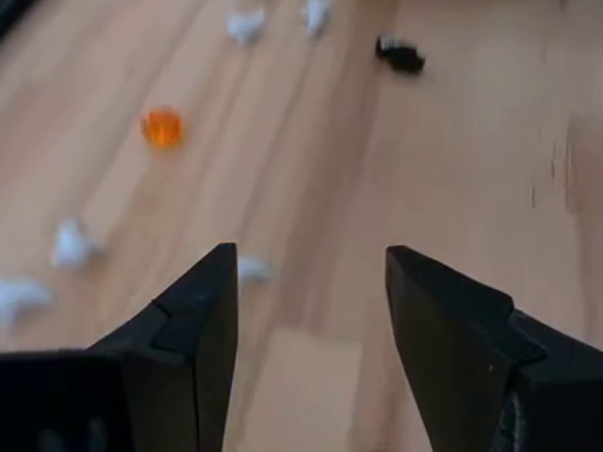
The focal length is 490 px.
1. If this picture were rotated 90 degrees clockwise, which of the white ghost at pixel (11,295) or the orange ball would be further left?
the white ghost
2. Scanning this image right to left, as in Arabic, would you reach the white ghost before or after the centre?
after
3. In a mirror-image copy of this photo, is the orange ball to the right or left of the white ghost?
left
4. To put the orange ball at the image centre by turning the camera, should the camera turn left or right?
left
